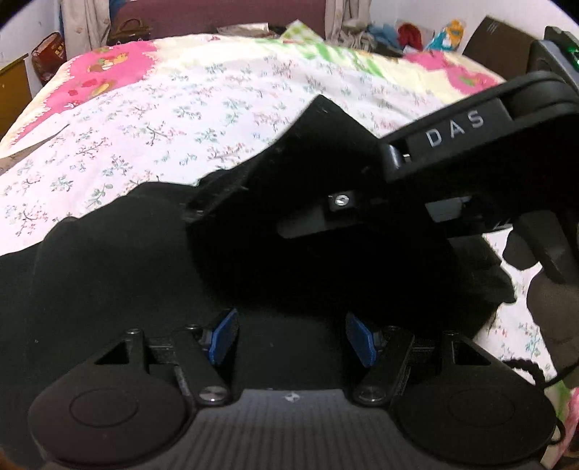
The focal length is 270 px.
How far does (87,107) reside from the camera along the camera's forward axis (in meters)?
0.362

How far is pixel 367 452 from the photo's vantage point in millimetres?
40

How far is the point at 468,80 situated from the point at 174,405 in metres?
1.324

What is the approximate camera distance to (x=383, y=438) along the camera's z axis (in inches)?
1.75

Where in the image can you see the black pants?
[119,274]

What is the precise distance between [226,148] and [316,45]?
1.961 ft

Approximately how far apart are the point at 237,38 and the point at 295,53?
0.261m

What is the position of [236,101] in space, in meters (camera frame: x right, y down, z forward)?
(-0.091, -0.241, 0.385)

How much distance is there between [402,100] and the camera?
49.6 cm

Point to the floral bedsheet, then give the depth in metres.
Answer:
(203, 108), 0.358 metres

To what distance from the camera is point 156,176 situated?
0.843 feet

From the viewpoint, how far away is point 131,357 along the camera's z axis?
0.072 metres

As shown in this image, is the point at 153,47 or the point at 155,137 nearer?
the point at 155,137

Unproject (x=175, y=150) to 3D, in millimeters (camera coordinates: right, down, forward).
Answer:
(-142, -119, 288)

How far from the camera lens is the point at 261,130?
33.7cm

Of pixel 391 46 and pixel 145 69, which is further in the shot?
pixel 391 46

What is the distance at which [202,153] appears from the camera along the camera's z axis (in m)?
0.290

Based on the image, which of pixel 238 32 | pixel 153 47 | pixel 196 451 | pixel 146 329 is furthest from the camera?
pixel 238 32

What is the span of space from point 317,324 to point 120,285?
0.127 m
